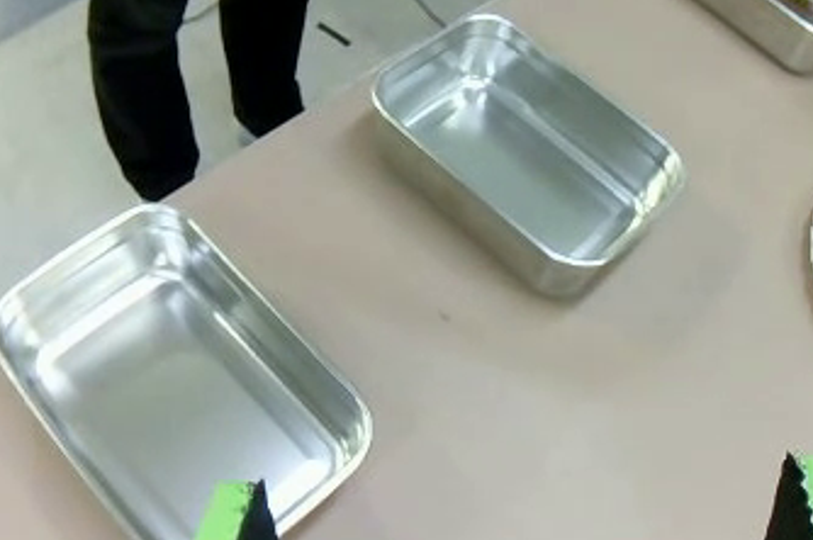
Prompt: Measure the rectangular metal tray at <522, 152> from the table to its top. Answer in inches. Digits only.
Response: 2.1

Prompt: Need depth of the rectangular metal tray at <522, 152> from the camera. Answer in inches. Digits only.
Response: 23.3

